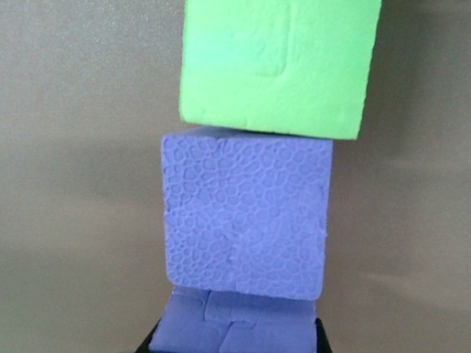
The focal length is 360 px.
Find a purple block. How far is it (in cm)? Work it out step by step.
Location: (246, 194)
Edge pixels: (165, 206), (326, 218)
Span in pixels = √((326 - 165)² + (218 - 206)²) = 161 px
Real span ≈ 5.7 cm
Depth = focal length × real span / span in pixels = 360 × 5.7 / 161 = 12.7 cm
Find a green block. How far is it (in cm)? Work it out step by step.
Location: (276, 58)
Edge pixels: (184, 53), (369, 64)
Span in pixels = √((369 - 184)² + (64 - 53)²) = 185 px
Real span ≈ 5.7 cm
Depth = focal length × real span / span in pixels = 360 × 5.7 / 185 = 11.1 cm
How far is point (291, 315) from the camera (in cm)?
13.3
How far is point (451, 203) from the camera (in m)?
0.167
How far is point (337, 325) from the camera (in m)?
0.195
